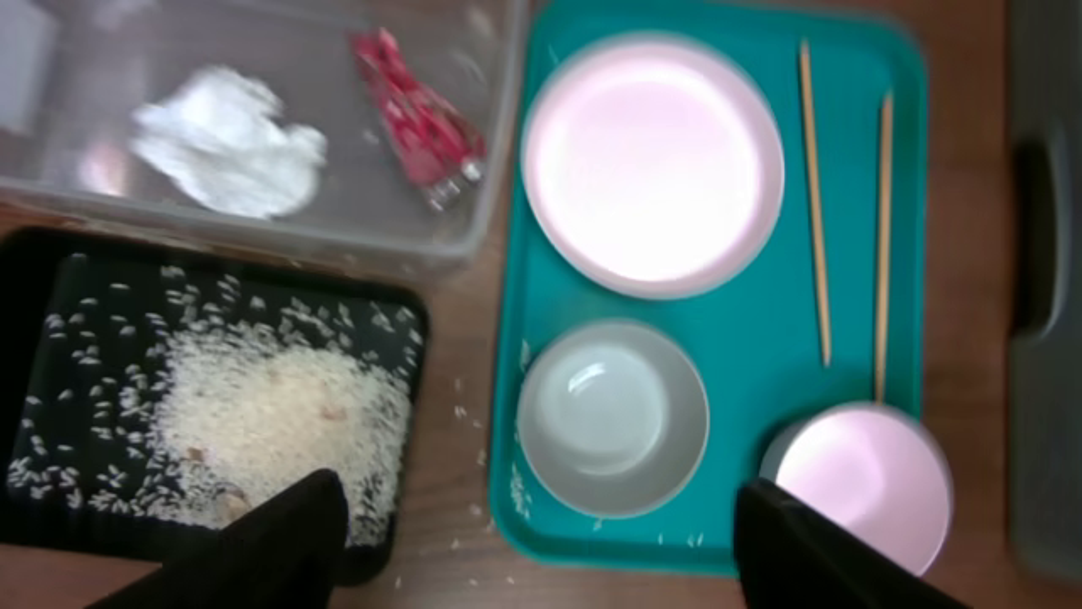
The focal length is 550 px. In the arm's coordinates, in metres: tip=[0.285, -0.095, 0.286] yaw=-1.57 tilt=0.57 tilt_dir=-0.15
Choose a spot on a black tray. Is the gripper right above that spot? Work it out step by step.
Black tray: at (43, 254)
Spot straight below the gripper: (500, 400)
Offset right in the picture ≈ -0.297 m
Offset up in the picture ≈ 0.092 m
Picture right, in the arm's axes = (cos(yaw), sin(yaw)) = (cos(-1.57), sin(-1.57)) = (0.001, -1.000)
Picture up, in the arm's axes = (-sin(yaw), cos(yaw)) = (1.000, 0.001)
Move = offset right · picture right + offset up · picture up = -0.297 · (0.001, -1.000) + 0.092 · (1.000, 0.001) = (0.092, 0.297) m
New position = tip + move = (0.285, -0.095) + (0.092, 0.297) = (0.377, 0.202) m
Length of the move = √(0.092² + 0.297²) = 0.311 m
Lined up (within 0.02 m)? 0.311 ≥ 0.02, so no
